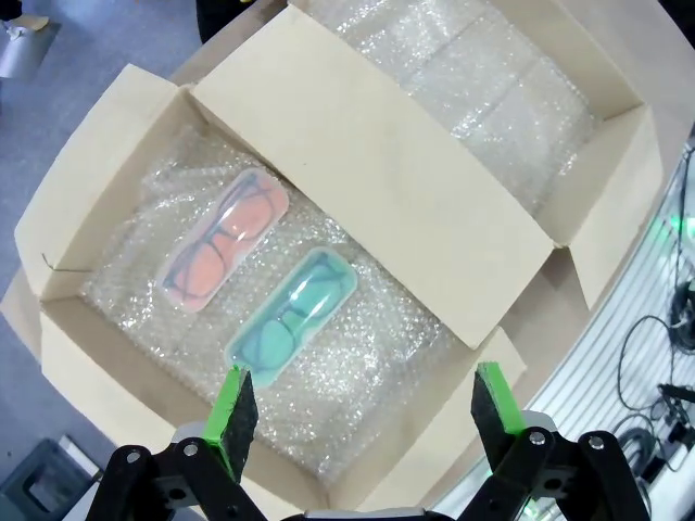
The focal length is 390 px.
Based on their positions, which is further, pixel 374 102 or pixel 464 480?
pixel 464 480

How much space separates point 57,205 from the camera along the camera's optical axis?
1.010ft

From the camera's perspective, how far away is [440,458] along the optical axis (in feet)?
1.089

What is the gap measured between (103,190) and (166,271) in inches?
4.57

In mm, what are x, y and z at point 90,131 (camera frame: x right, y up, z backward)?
(-251, 132, -312)

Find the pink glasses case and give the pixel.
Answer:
[226,240]

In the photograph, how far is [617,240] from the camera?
0.356 metres

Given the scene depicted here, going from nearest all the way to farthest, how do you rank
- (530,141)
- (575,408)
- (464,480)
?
(530,141) < (464,480) < (575,408)

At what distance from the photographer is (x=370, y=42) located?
0.404 metres

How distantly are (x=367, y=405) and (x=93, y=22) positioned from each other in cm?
184.5

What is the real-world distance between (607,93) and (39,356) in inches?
31.50

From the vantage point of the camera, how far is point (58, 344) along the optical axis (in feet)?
1.000

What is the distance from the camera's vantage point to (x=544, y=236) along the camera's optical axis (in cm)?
33.8

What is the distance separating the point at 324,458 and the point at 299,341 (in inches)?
5.90

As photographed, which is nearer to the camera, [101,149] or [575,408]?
[101,149]

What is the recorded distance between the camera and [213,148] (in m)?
0.401

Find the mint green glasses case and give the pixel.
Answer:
[294,315]

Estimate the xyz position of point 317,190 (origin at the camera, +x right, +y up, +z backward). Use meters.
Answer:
(-0.025, 0.064, -0.326)

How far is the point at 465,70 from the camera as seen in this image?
419 millimetres
